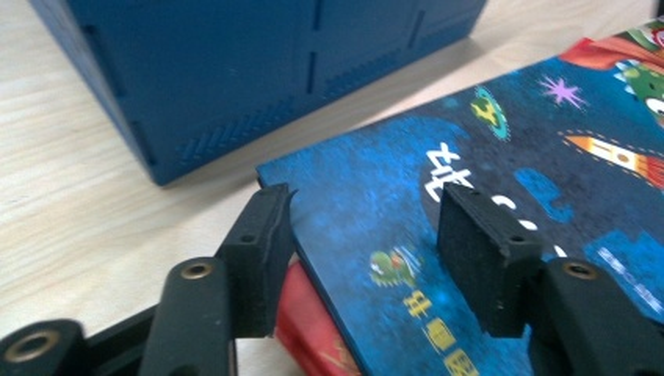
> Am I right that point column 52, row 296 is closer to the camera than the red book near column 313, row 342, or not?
no
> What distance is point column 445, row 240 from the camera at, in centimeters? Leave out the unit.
9
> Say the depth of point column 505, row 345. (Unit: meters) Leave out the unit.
0.08
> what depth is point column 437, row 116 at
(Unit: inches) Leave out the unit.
5
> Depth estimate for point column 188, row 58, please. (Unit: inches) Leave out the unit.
5
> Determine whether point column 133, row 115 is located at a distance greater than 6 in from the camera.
no
